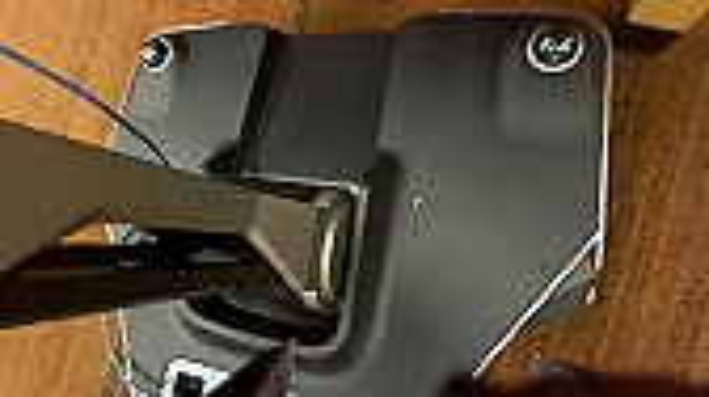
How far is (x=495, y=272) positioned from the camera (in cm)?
37.7

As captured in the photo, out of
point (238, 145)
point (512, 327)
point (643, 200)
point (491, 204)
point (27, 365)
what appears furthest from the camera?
point (27, 365)

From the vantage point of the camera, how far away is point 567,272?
1.177ft

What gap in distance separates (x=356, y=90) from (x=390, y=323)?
0.300 m

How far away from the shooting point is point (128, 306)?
0.201m

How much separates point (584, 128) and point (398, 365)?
0.303m

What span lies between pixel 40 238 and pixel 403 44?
426 mm

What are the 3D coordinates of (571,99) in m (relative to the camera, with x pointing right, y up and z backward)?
(0.227, 0.104, -0.396)

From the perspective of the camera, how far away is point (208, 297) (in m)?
0.474

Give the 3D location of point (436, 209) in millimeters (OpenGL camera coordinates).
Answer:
(89, -11, -406)

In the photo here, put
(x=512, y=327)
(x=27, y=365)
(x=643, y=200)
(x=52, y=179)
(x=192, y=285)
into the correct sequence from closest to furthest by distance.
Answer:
(x=52, y=179)
(x=192, y=285)
(x=512, y=327)
(x=643, y=200)
(x=27, y=365)

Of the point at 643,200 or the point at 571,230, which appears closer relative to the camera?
the point at 571,230

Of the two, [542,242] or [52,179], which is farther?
[542,242]

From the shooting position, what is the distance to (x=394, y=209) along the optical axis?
411mm

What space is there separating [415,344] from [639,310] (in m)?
0.432

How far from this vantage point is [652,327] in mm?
576

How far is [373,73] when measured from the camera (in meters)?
0.512

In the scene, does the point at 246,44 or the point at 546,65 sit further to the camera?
the point at 246,44

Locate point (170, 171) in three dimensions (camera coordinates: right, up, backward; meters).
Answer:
(-0.096, 0.014, -0.200)

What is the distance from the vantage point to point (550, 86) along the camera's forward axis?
0.406m

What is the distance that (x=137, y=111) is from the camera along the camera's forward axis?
0.571 m

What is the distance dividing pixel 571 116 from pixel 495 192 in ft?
0.361

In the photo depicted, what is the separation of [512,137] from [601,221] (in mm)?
118
